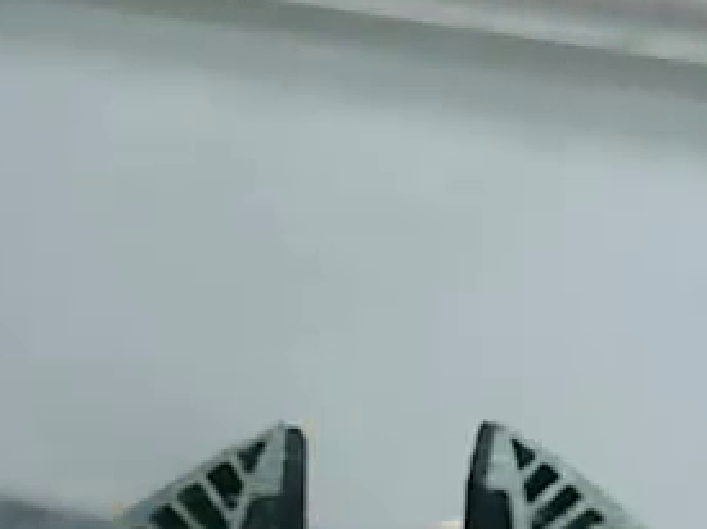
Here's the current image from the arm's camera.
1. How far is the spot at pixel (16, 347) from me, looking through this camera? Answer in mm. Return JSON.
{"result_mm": 501}
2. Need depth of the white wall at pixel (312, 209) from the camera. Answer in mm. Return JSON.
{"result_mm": 441}
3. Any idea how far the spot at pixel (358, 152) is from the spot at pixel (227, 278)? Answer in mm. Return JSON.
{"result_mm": 79}
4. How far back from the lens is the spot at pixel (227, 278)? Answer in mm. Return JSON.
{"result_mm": 463}
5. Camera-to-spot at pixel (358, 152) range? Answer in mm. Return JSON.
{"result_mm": 427}
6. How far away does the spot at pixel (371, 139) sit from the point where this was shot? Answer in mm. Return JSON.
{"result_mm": 424}
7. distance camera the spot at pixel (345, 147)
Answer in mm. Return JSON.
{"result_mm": 427}
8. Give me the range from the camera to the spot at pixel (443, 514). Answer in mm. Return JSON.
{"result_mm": 476}
